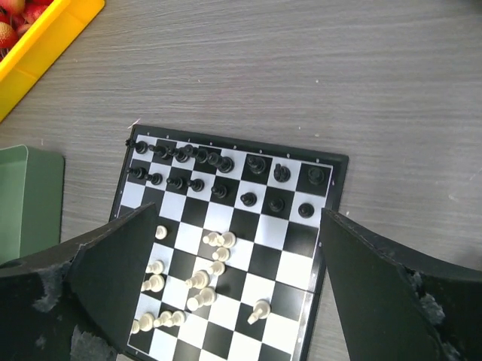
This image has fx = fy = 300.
If the green tray near (31, 171) swapped spots with whatever lies at the centre of the frame, would the centre item head left or right? left
Would pushing the small black pawn near (196, 184) toward the gripper mean moving it leftward in the camera's view? no
Would panning the wrist camera slightly right bring the green tray near (31, 171) nearer the image centre? no
